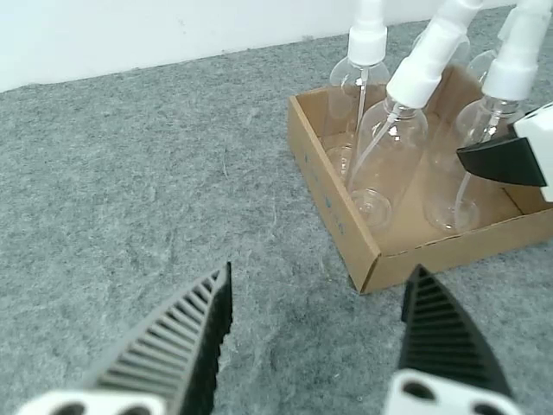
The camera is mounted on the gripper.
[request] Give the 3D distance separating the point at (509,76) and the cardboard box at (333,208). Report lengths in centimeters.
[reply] 12.5 centimetres.
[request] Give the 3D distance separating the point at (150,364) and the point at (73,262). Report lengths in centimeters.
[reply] 22.1 centimetres.
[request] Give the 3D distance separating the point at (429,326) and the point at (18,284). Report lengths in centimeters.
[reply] 27.2 centimetres.
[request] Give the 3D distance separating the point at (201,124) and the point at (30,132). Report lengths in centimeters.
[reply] 15.6 centimetres.
